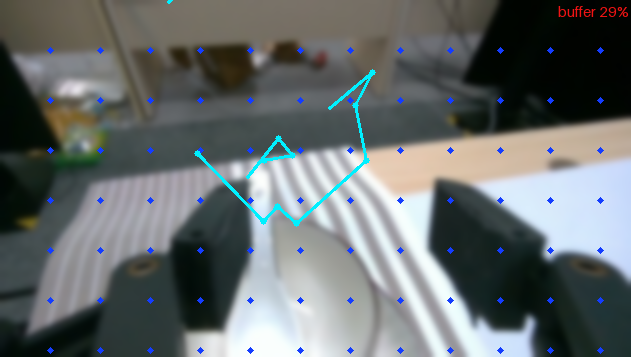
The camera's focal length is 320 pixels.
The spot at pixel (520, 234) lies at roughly 0.07 m from the camera.
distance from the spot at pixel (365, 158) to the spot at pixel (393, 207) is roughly 0.10 m
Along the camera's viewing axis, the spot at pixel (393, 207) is 0.31 m out.
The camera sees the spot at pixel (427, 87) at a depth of 1.87 m.
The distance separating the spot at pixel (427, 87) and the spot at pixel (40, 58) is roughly 2.14 m.
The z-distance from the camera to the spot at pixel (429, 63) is 2.08 m.
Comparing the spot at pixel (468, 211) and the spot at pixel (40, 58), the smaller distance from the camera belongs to the spot at pixel (468, 211).
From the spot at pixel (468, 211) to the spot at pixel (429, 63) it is 2.25 m.
